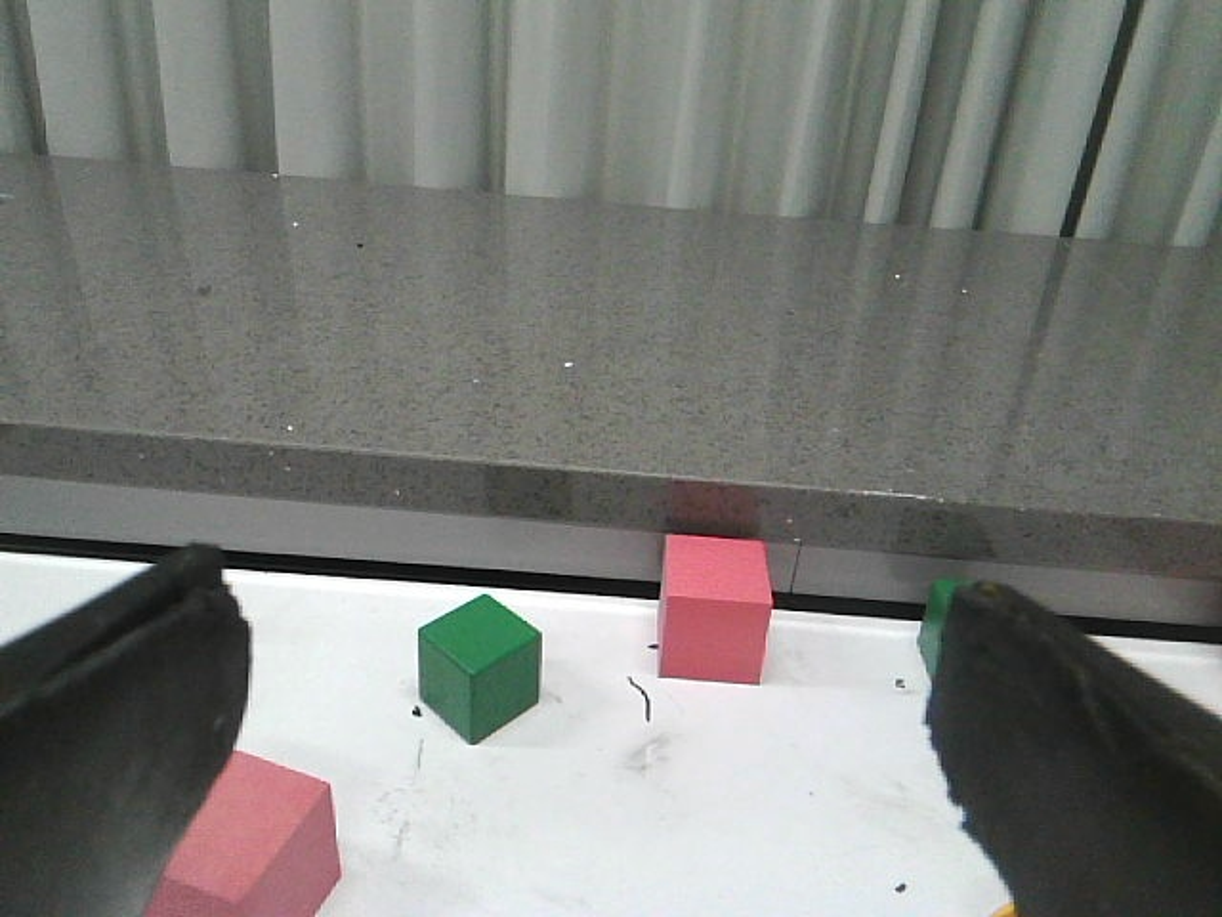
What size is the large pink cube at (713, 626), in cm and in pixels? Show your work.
Actual size ≈ 8.1 cm
Endpoints: (709, 680), (720, 539)
Size in the image = √((720 - 709)² + (680 - 539)²) = 141 px
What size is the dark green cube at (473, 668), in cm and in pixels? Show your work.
Actual size ≈ 7.3 cm
Endpoints: (424, 701), (534, 628)
Size in the image = √((534 - 424)² + (701 - 628)²) = 132 px
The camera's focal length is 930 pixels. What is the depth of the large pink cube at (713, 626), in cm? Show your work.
Depth = focal length · actual size / size in the image = 930 · 8.1 / 141 = 53.4 cm
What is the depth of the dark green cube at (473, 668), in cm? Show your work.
Depth = focal length · actual size / size in the image = 930 · 7.3 / 132 = 51.4 cm
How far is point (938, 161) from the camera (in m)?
1.12
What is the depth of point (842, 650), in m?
0.57
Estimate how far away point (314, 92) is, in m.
1.08
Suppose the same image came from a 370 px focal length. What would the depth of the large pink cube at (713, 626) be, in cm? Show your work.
Depth = focal length · actual size / size in the image = 370 · 8.1 / 141 = 21.3 cm
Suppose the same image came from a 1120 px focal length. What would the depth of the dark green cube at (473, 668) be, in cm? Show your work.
Depth = focal length · actual size / size in the image = 1120 · 7.3 / 132 = 61.9 cm
